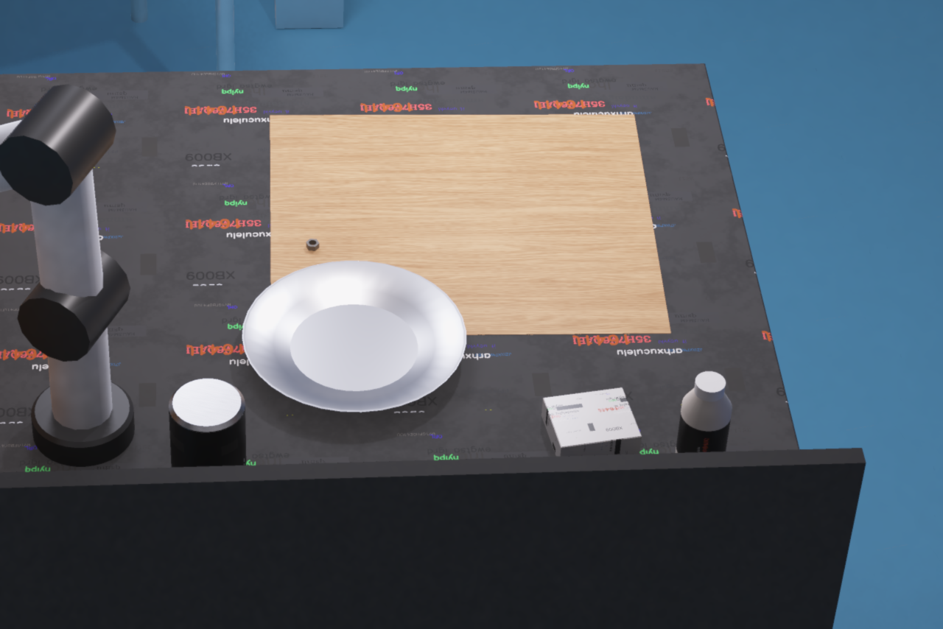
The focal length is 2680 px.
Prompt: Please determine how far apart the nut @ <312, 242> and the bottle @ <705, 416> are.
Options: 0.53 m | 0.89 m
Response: 0.53 m

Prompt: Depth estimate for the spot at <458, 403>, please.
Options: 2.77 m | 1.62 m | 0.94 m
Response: 2.77 m

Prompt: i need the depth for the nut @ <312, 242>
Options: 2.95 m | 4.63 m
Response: 2.95 m

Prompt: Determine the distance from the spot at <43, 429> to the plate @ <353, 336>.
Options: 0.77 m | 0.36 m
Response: 0.36 m

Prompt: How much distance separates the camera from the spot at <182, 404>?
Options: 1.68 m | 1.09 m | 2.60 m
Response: 2.60 m

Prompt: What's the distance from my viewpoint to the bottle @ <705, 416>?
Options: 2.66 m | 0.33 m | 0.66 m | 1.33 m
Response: 2.66 m

